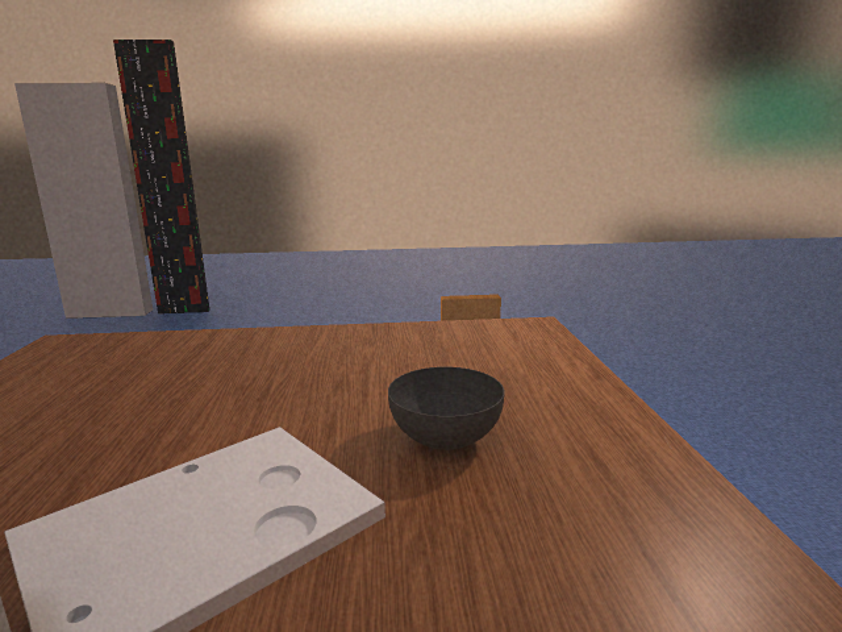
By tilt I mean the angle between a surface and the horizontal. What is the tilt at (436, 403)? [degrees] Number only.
48
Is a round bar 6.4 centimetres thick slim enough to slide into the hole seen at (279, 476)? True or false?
False
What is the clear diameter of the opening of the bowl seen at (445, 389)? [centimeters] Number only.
9.4
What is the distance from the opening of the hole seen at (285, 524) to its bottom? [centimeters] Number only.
0.5
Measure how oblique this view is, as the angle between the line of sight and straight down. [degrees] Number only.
73
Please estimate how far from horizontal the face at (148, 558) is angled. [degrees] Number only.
0
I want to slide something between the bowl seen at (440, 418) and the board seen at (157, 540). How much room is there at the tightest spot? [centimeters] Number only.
5.9
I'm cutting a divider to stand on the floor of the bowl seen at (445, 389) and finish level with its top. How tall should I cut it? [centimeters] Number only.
4.3
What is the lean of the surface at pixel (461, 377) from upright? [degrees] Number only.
7
